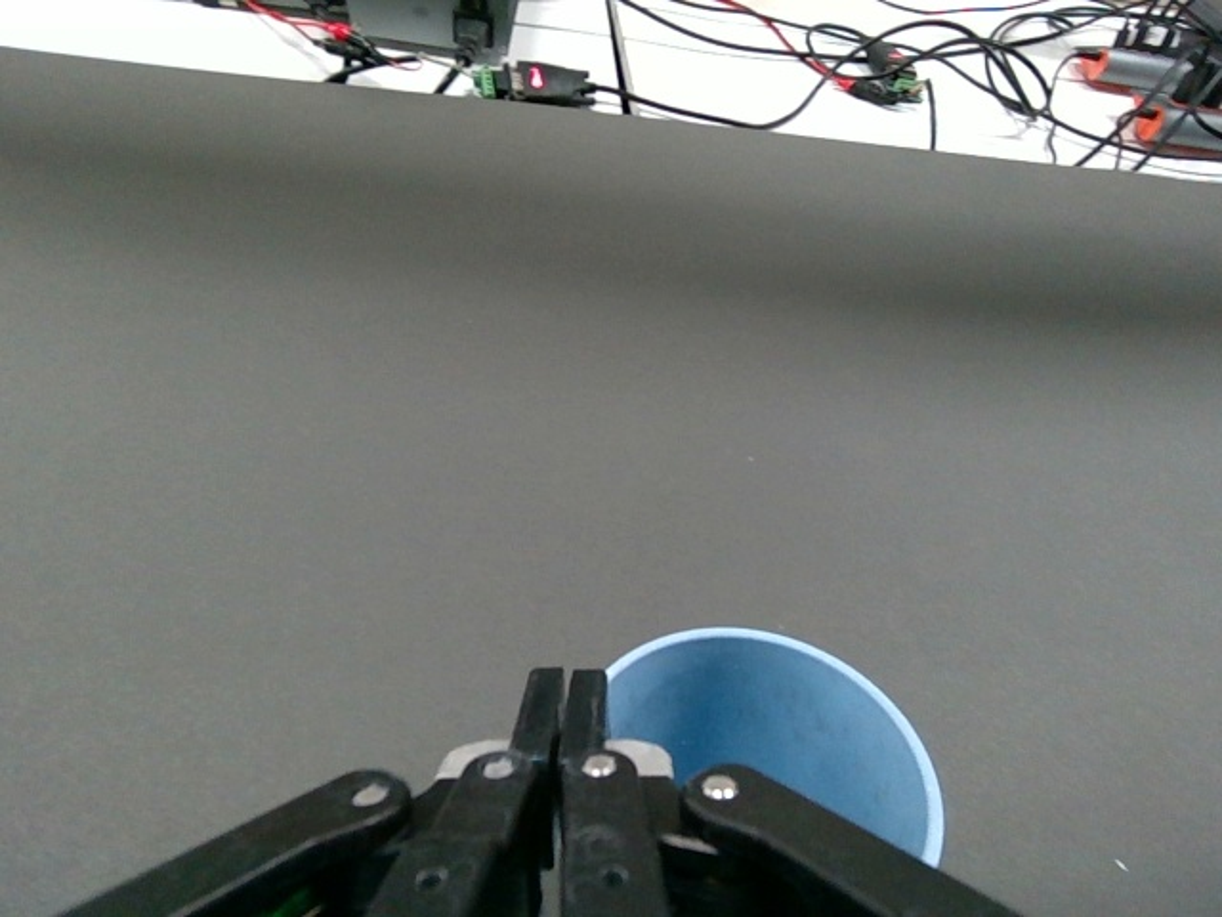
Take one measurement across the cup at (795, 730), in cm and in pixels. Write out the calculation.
Physical span ≈ 6.6 cm
Opposite edges: (610, 669), (936, 777)
Span in pixels = √((936 - 610)² + (777 - 669)²) = 343 px
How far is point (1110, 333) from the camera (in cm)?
45.7
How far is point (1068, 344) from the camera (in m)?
0.444
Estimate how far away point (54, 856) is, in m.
0.220
